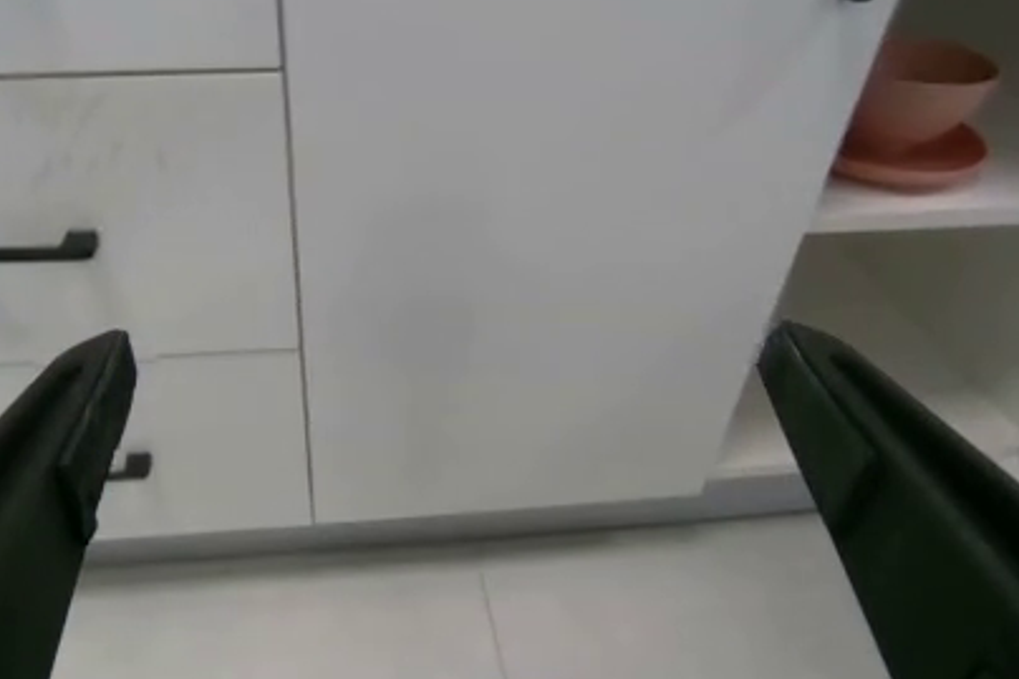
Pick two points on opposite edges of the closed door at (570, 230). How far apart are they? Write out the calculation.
Real size ≈ 36.4 cm
Edge pixels: (298, 230), (803, 230)
Size in pixels = 803 - 298 = 505 px
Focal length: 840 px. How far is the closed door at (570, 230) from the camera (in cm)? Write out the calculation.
Distance = focal length × real size / size in pixels = 840 × 36.4 / 505 = 60.5 cm
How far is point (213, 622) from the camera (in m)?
0.80
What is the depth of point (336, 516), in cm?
75.3
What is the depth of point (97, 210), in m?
0.55
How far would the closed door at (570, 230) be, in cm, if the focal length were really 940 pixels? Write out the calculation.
Distance = focal length × real size / size in pixels = 940 × 36.4 / 505 = 67.8 cm
